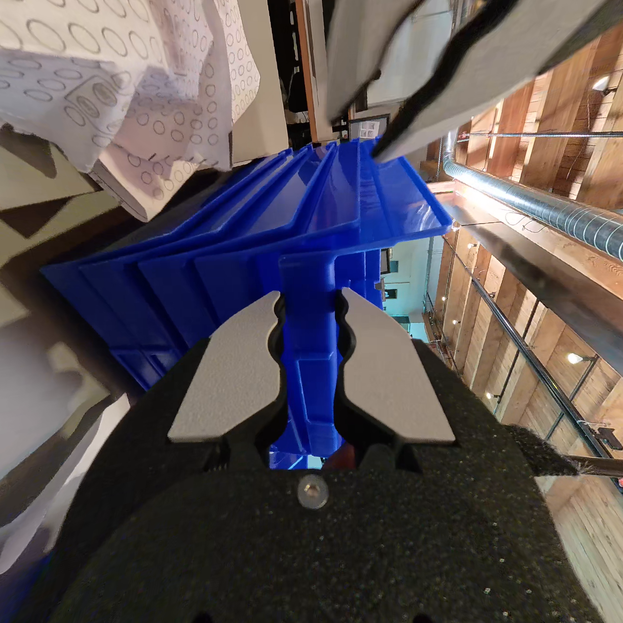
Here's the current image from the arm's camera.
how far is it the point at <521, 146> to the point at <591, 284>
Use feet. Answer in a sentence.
Going straight from the point at <521, 146> to the point at <591, 284> covers 9.9ft.
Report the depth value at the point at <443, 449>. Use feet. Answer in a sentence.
As far as I can tell, the point at <443, 449> is 0.2ft from the camera.
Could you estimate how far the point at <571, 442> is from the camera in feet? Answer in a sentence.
The camera is separated from the point at <571, 442> by 10.7ft.
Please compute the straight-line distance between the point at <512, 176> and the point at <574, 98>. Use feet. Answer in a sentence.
The point at <512, 176> and the point at <574, 98> sit about 4.5ft from each other.
